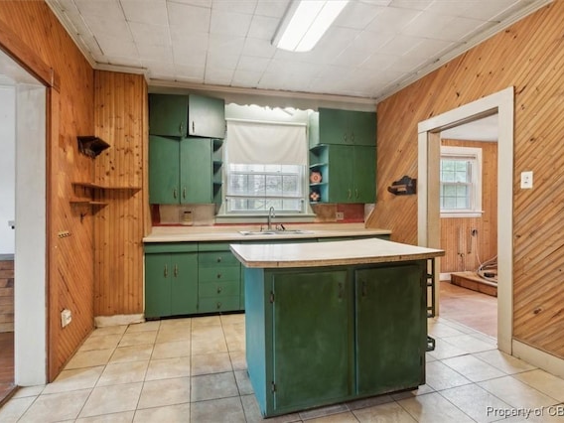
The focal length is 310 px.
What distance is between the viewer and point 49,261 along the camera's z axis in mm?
2230

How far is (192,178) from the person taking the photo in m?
3.78

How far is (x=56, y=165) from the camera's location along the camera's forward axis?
2293 millimetres

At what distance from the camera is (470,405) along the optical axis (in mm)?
2005

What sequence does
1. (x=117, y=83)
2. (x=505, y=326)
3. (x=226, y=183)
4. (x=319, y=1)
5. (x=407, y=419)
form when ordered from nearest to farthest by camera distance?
1. (x=407, y=419)
2. (x=319, y=1)
3. (x=505, y=326)
4. (x=117, y=83)
5. (x=226, y=183)

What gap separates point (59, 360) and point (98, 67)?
2862 millimetres

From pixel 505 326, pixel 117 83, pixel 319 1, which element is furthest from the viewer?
pixel 117 83

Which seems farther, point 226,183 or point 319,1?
point 226,183

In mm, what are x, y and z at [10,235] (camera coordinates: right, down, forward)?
(-3094, 277, 3431)

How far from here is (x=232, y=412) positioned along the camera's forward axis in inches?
75.7

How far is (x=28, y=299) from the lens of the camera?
7.14ft

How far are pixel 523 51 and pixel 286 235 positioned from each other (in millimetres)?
2784

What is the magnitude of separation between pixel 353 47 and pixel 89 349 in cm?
379

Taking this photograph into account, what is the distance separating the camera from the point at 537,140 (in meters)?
2.44

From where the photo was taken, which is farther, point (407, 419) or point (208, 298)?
point (208, 298)

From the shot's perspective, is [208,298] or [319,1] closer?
[319,1]

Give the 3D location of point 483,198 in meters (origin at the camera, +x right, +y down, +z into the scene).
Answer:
(3.68, -0.25, 5.72)

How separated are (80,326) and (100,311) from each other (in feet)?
1.43

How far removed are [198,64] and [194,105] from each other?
53cm

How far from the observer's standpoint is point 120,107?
10.9 feet

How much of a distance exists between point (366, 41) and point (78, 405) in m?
3.69

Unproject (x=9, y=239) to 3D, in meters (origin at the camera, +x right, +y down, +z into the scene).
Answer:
(-3.11, 0.32, 3.43)

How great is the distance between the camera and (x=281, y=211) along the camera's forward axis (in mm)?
4528
